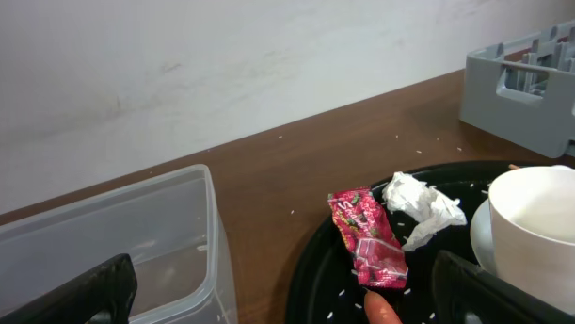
Looking through the camera, the wrapper at column 369, row 237 is about 30.8 centimetres away.
The distance between the camera and the point at column 101, row 185 comes out to 59.3 centimetres.
Relative to the camera, the tissue at column 422, row 206 sits at a depth of 31.6 centimetres.
From the camera's viewpoint, the farther of the point at column 143, row 315 and the point at column 458, row 239 is the point at column 458, row 239.
The distance from the camera to the point at column 438, row 158 is 42.0 centimetres.
The segment joining the wrapper at column 369, row 237 and the tissue at column 422, row 206 has a length of 6.5 centimetres.
Of the pair the point at column 62, row 263 and the point at column 1, row 86, the one farther out is the point at column 1, row 86.
The z-distance from the camera to the point at column 358, row 217 is 33.2 centimetres.
